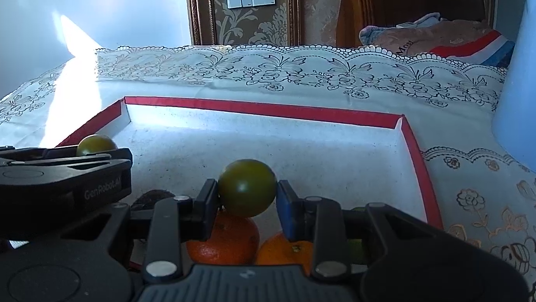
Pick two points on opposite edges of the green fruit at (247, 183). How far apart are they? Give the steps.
Real size ≈ 2.9 cm
Endpoints: (247, 159), (247, 216)
Size in pixels = 216 - 159 = 57 px
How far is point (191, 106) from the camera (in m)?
0.31
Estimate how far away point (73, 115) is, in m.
0.37
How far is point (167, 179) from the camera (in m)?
0.24
